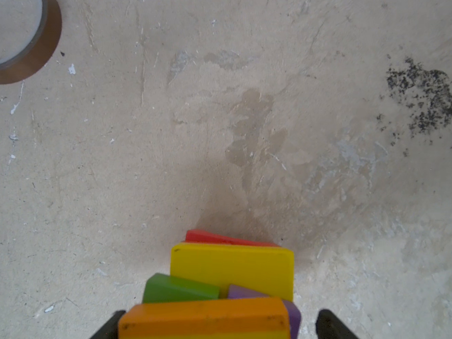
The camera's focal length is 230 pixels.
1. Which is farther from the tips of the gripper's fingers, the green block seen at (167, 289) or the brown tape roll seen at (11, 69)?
The brown tape roll.
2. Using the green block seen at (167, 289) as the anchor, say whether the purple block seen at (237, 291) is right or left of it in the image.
Right.
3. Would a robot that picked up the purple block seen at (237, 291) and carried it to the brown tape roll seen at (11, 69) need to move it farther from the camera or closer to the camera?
Farther.
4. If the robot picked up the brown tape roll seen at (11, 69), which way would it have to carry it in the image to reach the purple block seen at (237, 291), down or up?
Down.
